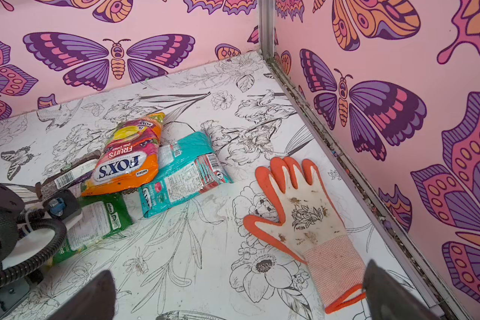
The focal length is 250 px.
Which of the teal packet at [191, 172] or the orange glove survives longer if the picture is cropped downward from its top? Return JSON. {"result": "the orange glove"}
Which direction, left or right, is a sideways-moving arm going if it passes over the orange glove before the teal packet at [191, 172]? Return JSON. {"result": "left"}
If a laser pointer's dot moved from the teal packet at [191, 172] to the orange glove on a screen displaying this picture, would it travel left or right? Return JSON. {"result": "right"}
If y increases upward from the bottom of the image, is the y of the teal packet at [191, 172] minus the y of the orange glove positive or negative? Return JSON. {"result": "positive"}
